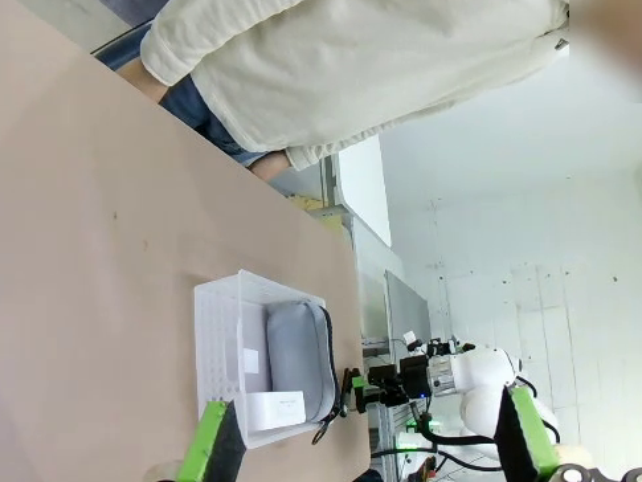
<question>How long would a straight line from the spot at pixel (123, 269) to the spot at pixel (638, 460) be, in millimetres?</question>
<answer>Approximately 3609 millimetres.</answer>
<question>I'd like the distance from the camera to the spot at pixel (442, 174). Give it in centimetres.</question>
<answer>Close to 332.0 centimetres.</answer>
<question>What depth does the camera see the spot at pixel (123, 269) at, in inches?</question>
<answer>It's about 19.0 inches away.</answer>
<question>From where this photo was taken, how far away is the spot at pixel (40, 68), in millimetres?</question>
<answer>I'd say 397 millimetres.</answer>
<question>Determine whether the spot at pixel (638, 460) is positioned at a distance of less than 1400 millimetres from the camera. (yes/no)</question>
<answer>no</answer>
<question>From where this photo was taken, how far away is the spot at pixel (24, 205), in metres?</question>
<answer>0.369 metres.</answer>
